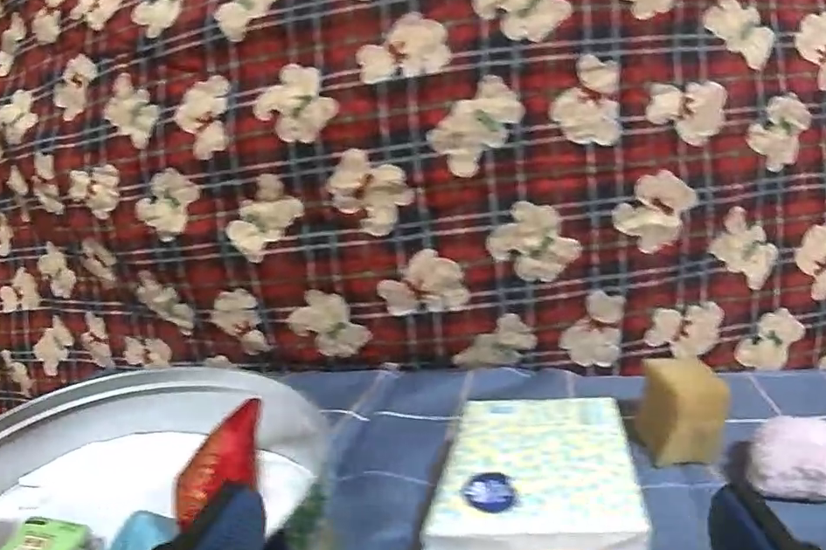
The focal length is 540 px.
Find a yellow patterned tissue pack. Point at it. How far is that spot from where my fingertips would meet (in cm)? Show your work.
Where the fingertips would meet: at (484, 473), depth ≈ 13.1 cm
Yellow patterned tissue pack: at (537, 476), depth ≈ 23.7 cm
Ahead = object depth - fingertip depth = 23.7 - 13.1 = 10.6 cm
Right of the fingertips ≈ 2.4 cm
Down from the fingertips ≈ 3.0 cm
Total distance = sqrt(ahead^2 + right^2 + down^2) = sqrt(10.6^2 + 2.4^2 + 3.0^2) = 11.3 cm
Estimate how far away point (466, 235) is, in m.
0.454
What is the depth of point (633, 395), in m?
0.445
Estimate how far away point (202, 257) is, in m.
0.463
